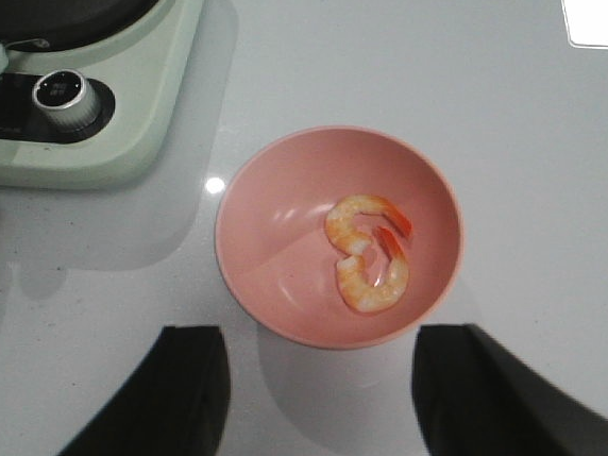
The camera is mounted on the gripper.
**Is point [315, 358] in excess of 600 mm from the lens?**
no

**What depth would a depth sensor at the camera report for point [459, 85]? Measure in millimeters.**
400

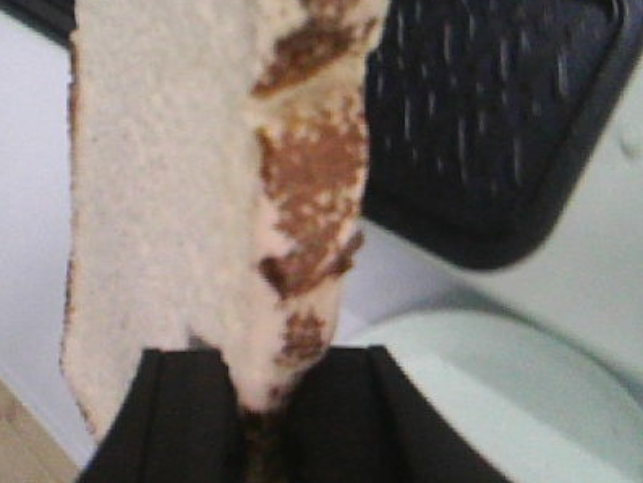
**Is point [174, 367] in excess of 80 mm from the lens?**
yes

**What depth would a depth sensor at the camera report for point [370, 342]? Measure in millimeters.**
361

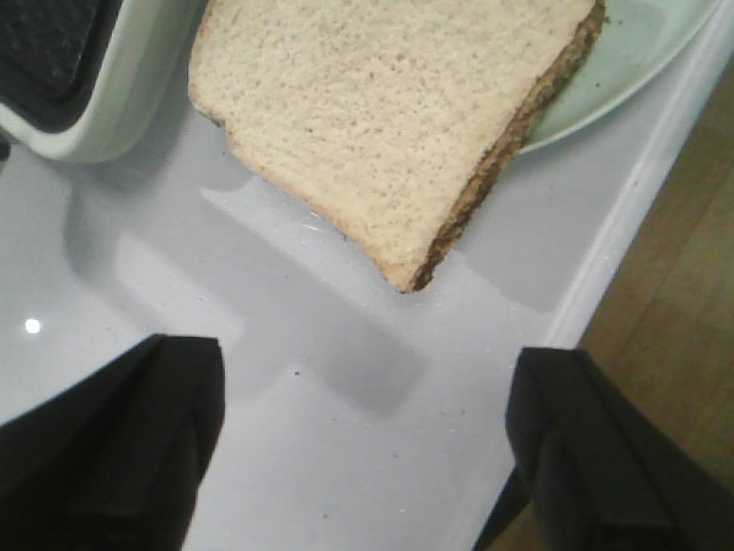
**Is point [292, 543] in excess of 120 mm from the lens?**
yes

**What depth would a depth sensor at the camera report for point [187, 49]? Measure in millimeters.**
283

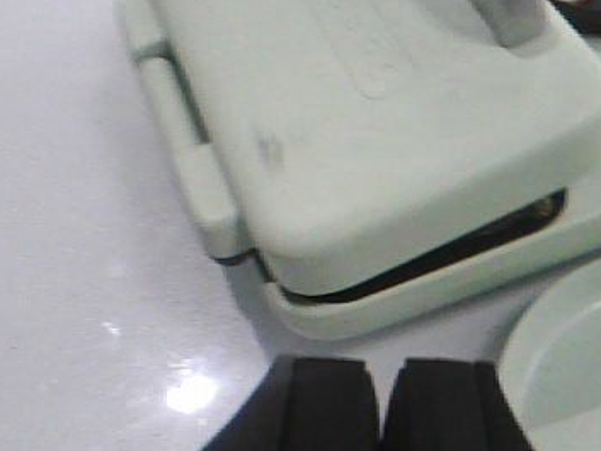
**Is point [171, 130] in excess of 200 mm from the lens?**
yes

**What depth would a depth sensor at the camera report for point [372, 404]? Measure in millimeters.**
104

